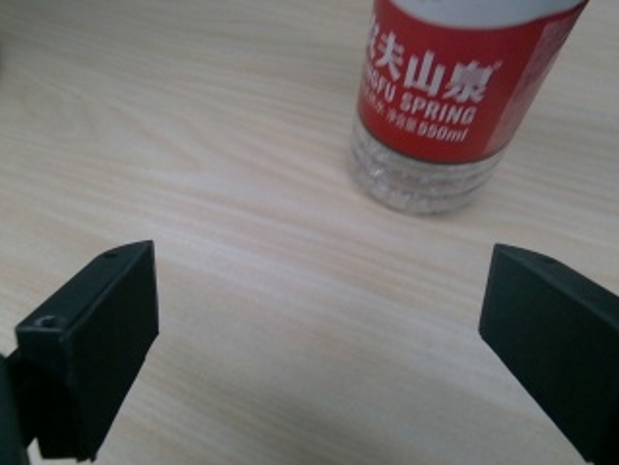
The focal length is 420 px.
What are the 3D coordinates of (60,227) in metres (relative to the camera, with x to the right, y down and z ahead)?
(-0.104, -0.002, 0.168)

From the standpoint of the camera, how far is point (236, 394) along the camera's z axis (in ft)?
0.447

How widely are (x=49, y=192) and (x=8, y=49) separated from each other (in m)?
0.127

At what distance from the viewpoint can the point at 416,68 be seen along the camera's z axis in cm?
13.0

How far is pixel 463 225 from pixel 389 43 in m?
0.087

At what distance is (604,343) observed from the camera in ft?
0.222

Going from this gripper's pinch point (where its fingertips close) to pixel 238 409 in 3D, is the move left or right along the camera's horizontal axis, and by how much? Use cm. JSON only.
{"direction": "left", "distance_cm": 2.3}

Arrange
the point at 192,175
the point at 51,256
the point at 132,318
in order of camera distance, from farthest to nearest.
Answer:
the point at 192,175 > the point at 51,256 > the point at 132,318

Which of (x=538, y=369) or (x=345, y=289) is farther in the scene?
(x=345, y=289)

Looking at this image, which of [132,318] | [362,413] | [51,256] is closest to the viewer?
[132,318]

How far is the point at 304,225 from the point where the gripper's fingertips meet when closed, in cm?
6.6

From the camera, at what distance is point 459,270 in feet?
0.564

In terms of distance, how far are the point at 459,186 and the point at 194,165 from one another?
11.6 centimetres

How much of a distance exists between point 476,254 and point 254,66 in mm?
159

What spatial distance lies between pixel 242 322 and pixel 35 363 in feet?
0.313

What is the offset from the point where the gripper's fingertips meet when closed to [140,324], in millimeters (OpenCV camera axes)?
(-34, 12, -32)

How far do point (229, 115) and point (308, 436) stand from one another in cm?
15.6

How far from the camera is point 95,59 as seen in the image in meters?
0.236

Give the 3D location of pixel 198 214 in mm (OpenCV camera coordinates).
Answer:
(-48, -8, 177)

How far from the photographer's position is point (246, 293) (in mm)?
158

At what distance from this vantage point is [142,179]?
18.6 cm

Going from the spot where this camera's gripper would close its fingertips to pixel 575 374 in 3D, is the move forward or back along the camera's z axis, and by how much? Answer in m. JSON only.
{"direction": "back", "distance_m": 0.040}

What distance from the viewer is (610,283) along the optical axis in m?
0.174

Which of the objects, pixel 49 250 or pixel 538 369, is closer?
pixel 538 369

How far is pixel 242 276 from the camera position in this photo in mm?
162

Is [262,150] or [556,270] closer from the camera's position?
[556,270]

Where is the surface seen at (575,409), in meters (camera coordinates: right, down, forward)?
(0.044, 0.029, 0.073)
